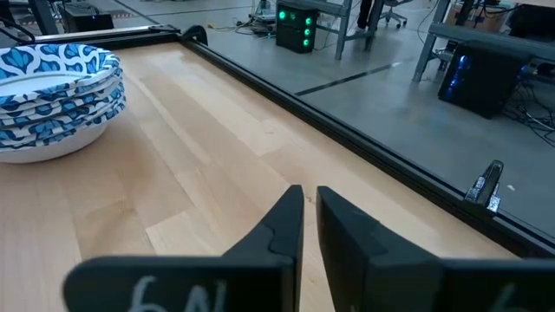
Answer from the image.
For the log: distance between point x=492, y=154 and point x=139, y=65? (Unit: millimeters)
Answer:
About 2019 millimeters.
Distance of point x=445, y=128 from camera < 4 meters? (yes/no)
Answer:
Yes
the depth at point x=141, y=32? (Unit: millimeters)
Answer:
I'd say 694 millimeters.
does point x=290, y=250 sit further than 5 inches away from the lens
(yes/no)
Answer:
No
